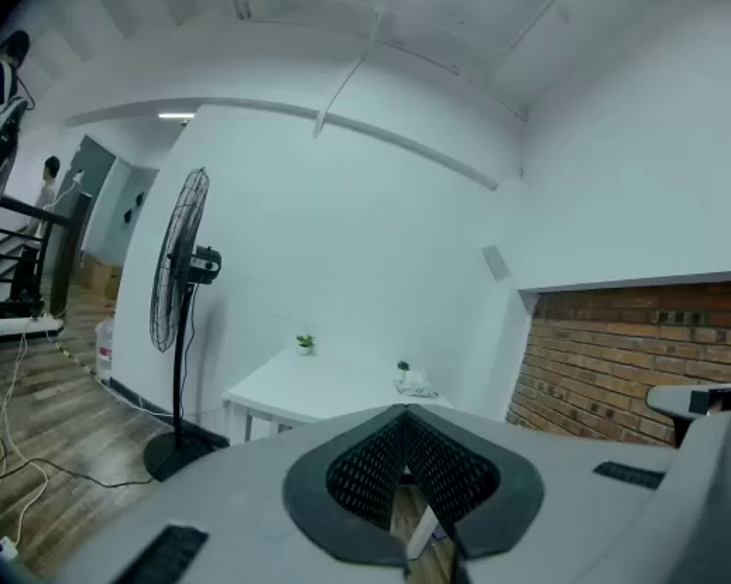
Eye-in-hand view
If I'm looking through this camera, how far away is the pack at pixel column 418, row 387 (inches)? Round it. Depth: 32 inches.
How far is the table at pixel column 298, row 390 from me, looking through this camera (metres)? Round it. That's 0.62 metres.
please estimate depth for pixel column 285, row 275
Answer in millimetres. That's 1077 millimetres.
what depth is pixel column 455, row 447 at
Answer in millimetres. Approximately 64 millimetres.
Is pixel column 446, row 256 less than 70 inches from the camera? Yes.
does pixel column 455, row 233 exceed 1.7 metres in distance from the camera No.
